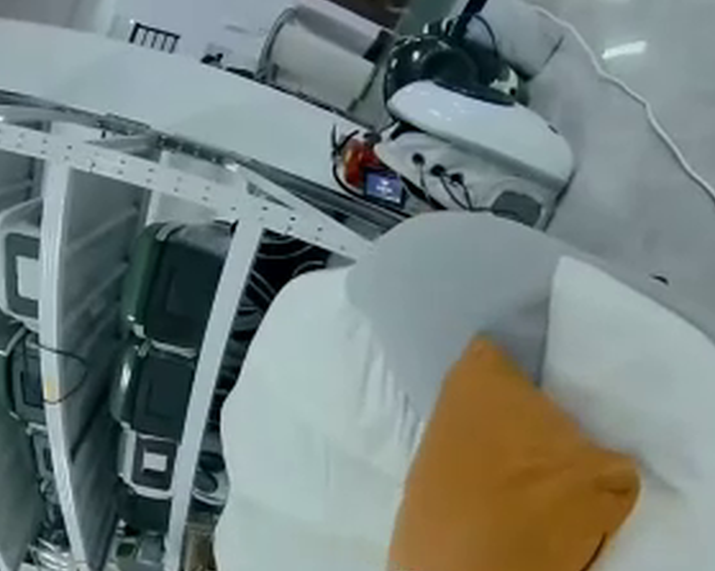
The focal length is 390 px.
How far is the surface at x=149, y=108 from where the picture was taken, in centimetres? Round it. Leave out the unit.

107

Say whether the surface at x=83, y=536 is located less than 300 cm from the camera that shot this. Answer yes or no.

yes

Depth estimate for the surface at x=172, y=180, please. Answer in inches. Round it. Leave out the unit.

32

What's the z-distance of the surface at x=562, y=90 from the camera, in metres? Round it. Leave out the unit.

1.09

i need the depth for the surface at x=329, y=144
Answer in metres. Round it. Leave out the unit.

1.22

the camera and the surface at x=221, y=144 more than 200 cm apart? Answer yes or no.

no

